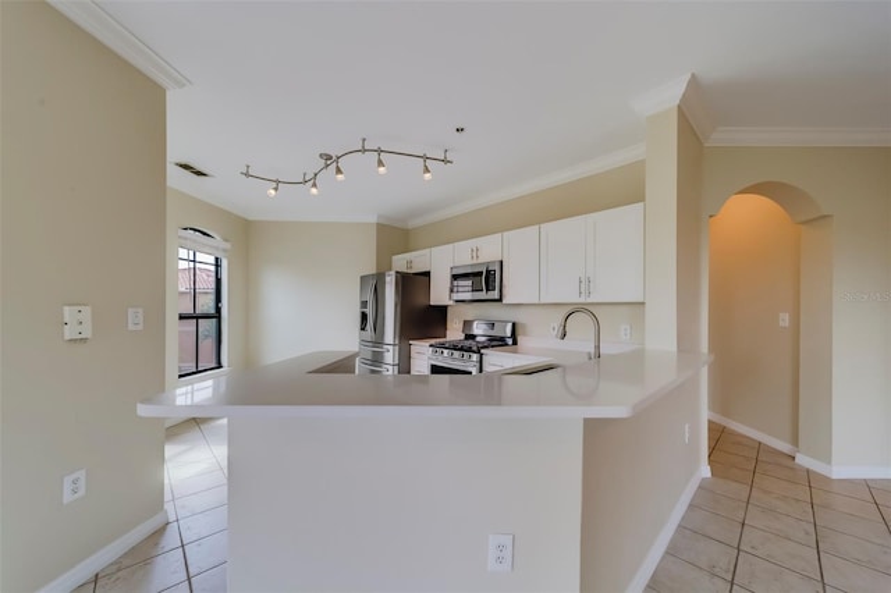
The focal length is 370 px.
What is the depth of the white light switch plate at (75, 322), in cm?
161.6
